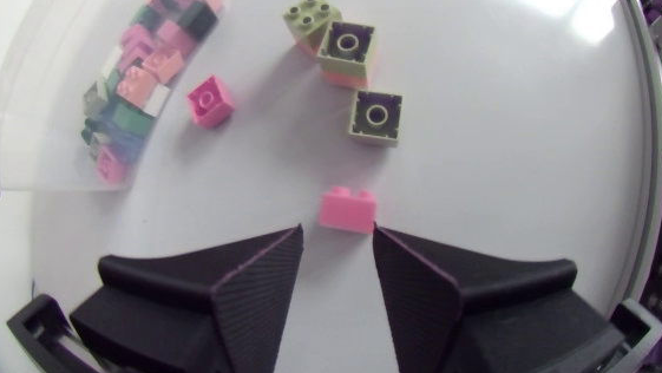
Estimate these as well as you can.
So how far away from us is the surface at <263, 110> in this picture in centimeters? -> ~20.0 cm
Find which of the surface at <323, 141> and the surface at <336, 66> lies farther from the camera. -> the surface at <323, 141>
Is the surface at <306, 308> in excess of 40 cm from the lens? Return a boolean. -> false
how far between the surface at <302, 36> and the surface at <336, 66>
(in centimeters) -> ~3.8 cm
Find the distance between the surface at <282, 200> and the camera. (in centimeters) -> ~19.0 cm
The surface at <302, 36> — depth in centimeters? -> ~16.4 cm
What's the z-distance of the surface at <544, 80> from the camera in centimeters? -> ~15.8 cm
